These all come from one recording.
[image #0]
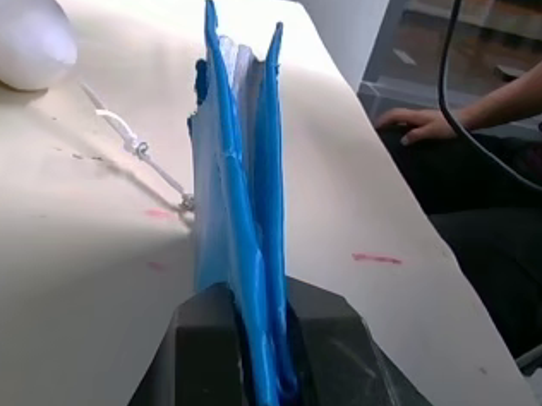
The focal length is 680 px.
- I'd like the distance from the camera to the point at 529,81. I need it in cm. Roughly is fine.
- Close to 114 centimeters.
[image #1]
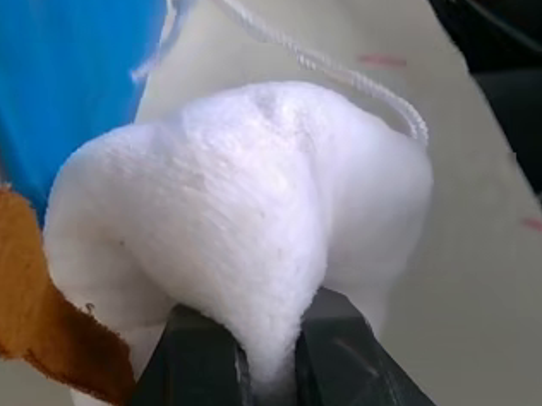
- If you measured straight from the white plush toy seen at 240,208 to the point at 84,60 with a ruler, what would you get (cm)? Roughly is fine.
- Close to 10 centimeters.
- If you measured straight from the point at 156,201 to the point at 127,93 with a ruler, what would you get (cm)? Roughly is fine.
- My estimate is 12 centimeters.
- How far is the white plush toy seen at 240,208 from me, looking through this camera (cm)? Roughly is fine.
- It's 7 centimeters away.
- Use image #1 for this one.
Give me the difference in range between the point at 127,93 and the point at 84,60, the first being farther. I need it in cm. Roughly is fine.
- It's 3 centimeters deeper.
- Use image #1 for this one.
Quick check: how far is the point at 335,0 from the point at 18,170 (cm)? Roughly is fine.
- Somewhere around 22 centimeters.
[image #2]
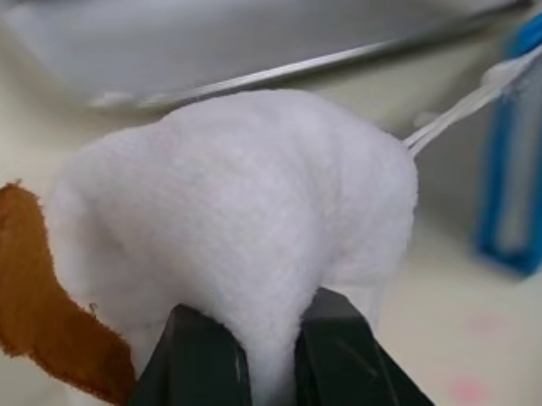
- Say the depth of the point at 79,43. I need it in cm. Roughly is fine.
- About 36 centimeters from the camera.
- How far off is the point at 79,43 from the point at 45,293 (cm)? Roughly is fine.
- I'd say 31 centimeters.
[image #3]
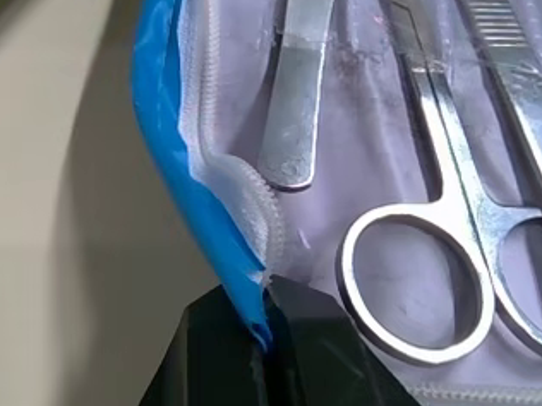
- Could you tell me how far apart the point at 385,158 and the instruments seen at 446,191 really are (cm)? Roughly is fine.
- Just about 1 centimeter.
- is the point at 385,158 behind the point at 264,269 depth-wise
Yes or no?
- Yes
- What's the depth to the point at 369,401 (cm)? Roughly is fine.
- Somewhere near 7 centimeters.
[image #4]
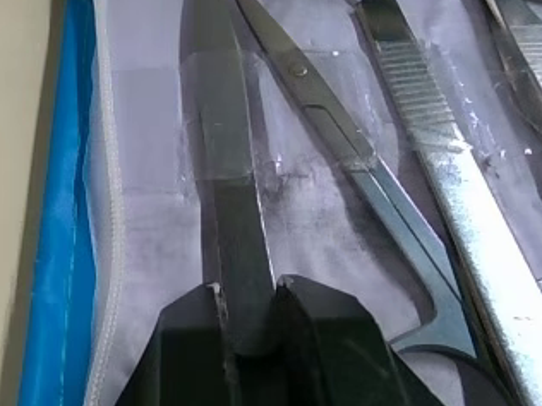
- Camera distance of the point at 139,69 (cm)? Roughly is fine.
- Estimated at 13 centimeters.
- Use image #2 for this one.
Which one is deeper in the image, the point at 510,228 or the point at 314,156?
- It would be the point at 510,228.
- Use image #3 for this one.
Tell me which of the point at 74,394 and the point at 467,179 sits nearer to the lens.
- Should be the point at 74,394.
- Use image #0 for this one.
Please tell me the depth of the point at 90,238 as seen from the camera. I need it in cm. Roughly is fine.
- I'd estimate 22 centimeters.
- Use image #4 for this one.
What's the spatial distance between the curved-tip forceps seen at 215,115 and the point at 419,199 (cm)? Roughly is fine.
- approx 4 centimeters
